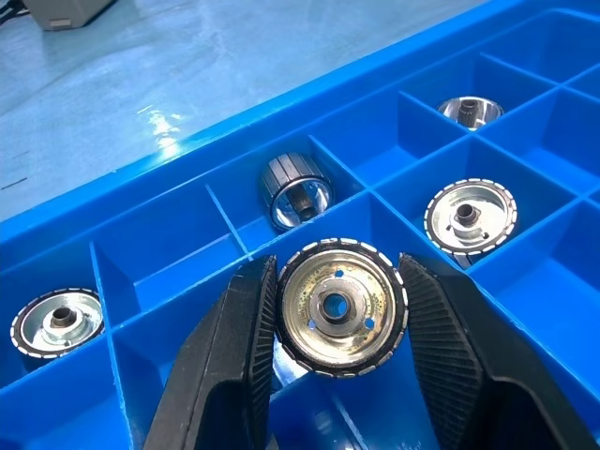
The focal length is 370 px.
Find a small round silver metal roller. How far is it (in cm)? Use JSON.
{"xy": [342, 300], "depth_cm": 9.6}
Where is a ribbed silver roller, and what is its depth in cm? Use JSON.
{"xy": [296, 189], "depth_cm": 16.7}
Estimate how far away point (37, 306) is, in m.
0.144
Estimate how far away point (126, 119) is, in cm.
30.9
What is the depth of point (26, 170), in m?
0.286
